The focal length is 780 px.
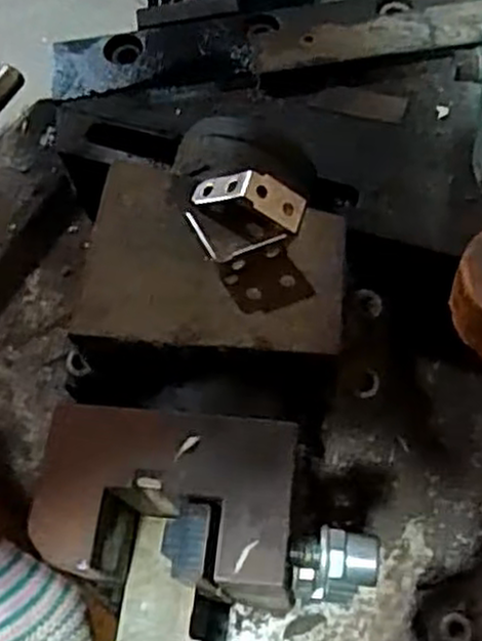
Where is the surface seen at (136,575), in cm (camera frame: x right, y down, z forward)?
(-3.7, 9.0, 29.5)

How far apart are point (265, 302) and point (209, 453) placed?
0.248 feet

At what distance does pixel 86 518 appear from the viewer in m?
0.250

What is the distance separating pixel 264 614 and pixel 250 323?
0.133 m

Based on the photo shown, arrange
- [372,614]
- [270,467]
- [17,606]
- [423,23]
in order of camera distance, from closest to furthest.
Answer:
1. [270,467]
2. [17,606]
3. [372,614]
4. [423,23]

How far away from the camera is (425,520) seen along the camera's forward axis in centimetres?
36.2

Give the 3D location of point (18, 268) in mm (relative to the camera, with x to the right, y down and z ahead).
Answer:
(-121, -29, 430)

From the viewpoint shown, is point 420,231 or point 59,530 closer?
point 59,530

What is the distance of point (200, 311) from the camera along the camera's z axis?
30.6 cm

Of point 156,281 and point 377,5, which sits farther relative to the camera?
point 377,5

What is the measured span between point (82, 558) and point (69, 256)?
216 mm

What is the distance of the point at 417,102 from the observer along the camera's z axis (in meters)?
0.393

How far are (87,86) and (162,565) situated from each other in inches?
10.08

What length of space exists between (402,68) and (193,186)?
0.506 feet

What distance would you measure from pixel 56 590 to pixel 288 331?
125 millimetres

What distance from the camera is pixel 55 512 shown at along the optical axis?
0.821ft

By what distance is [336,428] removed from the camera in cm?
37.8

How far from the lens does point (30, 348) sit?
41.0 centimetres

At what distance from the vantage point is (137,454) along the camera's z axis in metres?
0.254

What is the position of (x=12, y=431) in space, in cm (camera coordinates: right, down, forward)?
(-11.0, 5.2, 39.3)

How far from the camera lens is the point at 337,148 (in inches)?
15.24

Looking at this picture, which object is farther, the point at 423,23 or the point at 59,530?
the point at 423,23

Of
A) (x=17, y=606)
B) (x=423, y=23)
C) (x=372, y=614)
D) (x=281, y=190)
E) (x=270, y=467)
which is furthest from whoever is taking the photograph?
(x=423, y=23)
